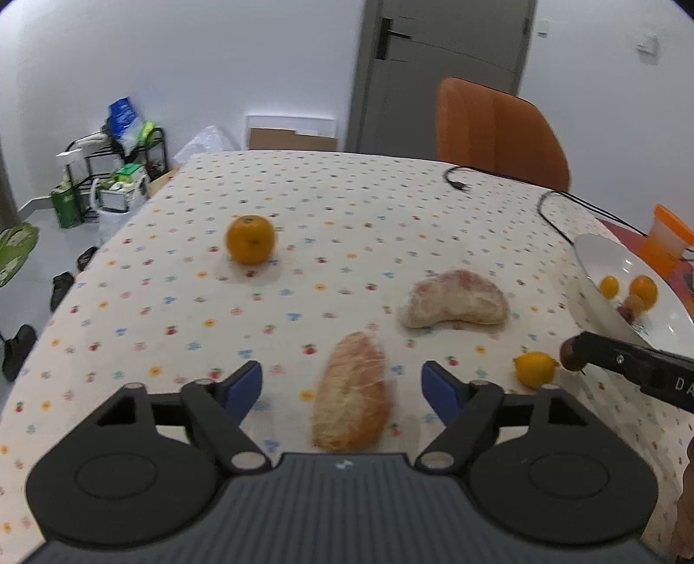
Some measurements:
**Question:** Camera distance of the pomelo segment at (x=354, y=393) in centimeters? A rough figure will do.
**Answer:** approximately 13 centimetres

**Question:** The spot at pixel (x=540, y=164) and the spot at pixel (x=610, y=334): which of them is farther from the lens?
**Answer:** the spot at pixel (x=540, y=164)

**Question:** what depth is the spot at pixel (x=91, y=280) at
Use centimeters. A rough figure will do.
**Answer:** approximately 20 centimetres

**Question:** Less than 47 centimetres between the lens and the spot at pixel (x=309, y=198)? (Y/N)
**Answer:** Y

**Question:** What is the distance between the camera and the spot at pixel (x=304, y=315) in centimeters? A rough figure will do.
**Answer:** approximately 21 centimetres

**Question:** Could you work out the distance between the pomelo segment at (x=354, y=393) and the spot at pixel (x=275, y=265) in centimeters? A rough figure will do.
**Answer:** approximately 14 centimetres

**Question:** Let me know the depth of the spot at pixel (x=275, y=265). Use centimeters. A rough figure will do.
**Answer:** approximately 24 centimetres

